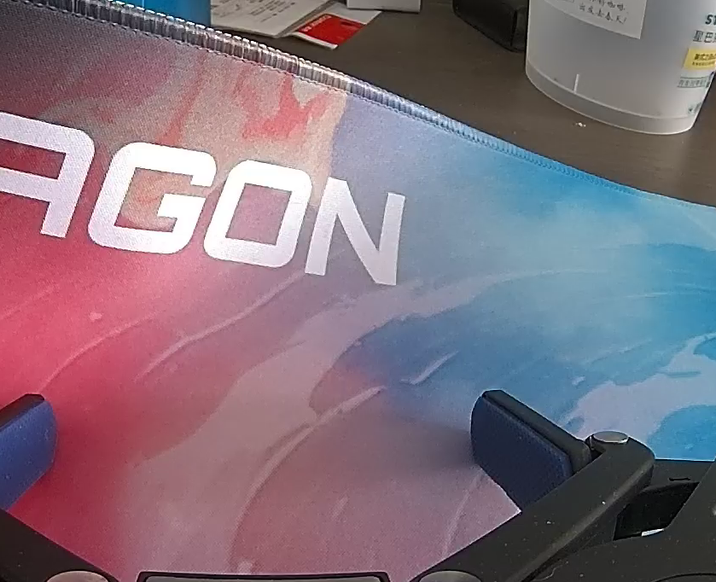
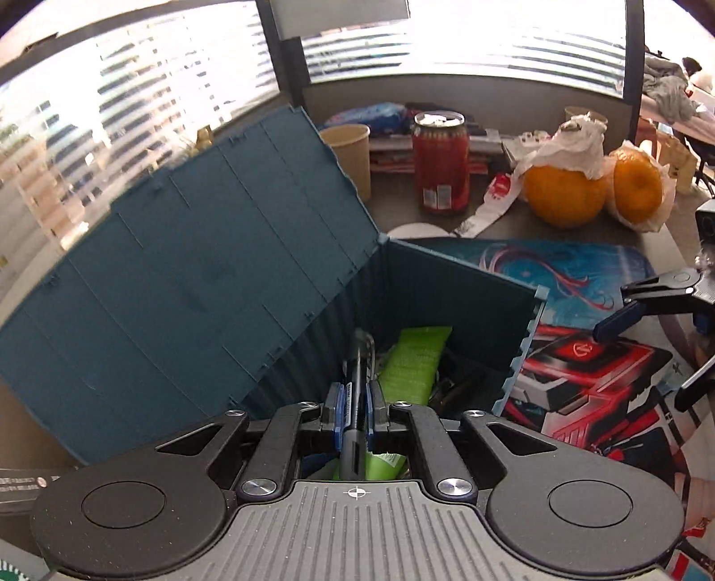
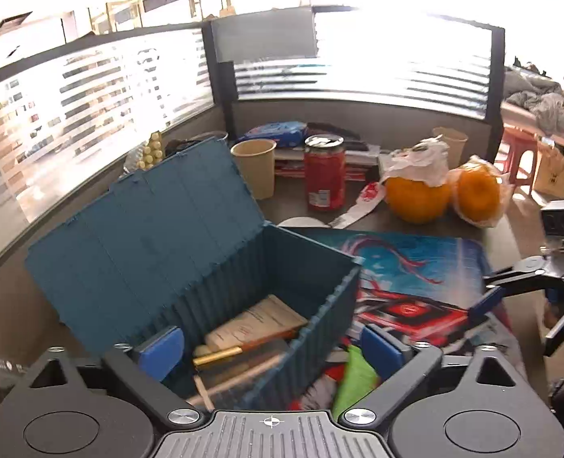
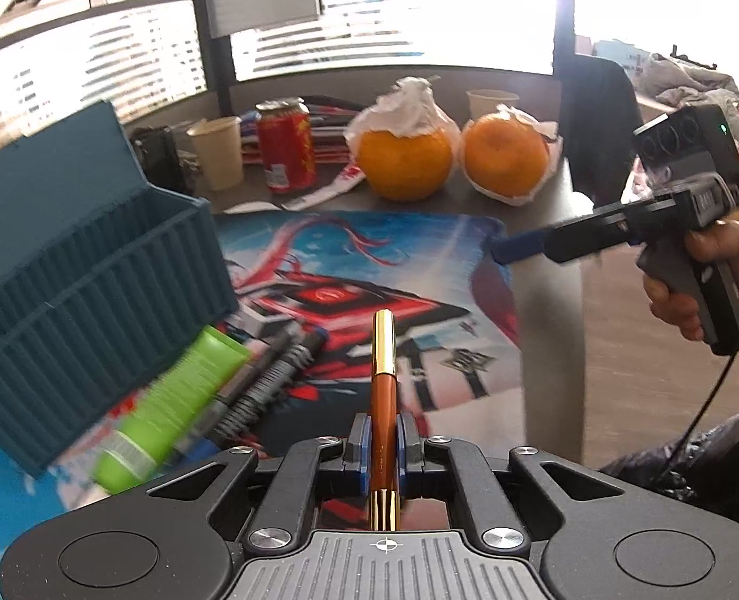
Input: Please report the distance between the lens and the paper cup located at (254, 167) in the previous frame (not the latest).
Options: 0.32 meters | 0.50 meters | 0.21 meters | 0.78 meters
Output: 0.50 meters
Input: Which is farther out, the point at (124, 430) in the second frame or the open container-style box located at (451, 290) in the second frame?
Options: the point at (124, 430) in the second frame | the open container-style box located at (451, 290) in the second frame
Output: the open container-style box located at (451, 290) in the second frame
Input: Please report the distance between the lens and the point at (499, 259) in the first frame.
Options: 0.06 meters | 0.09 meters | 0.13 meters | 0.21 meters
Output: 0.21 meters
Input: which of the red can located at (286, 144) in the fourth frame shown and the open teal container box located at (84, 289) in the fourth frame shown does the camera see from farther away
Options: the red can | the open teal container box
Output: the red can
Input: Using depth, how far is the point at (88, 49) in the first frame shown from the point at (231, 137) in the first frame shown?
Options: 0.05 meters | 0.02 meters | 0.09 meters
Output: 0.05 meters
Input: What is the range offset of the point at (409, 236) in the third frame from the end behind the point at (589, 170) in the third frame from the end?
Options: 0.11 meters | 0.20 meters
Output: 0.11 meters
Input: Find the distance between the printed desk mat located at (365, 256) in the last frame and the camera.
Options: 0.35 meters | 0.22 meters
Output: 0.35 meters
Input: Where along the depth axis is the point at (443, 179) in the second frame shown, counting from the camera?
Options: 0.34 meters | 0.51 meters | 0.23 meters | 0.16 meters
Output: 0.34 meters
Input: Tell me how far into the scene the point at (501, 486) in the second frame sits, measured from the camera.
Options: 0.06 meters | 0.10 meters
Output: 0.06 meters
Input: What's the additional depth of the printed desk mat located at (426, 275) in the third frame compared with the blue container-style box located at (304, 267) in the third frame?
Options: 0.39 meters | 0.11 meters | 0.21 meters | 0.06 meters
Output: 0.06 meters
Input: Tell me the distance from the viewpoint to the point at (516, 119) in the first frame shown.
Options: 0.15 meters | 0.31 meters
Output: 0.31 meters
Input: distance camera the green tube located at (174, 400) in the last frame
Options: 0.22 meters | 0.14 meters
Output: 0.22 meters
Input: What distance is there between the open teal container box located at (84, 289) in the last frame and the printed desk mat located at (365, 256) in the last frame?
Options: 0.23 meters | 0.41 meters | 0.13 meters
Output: 0.23 meters
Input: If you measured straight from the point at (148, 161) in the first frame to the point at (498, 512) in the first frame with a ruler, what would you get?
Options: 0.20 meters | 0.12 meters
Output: 0.12 meters
